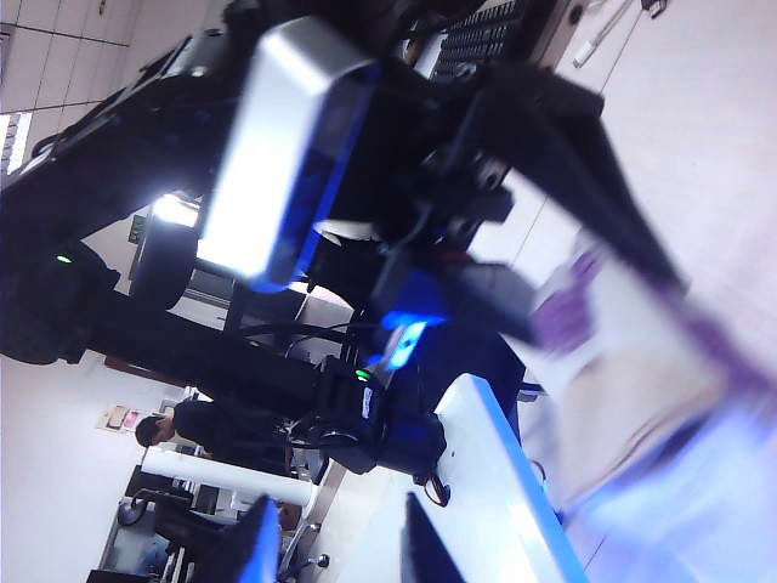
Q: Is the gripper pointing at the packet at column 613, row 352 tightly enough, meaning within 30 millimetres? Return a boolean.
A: false
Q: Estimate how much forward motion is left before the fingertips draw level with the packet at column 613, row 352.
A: 4.7 centimetres
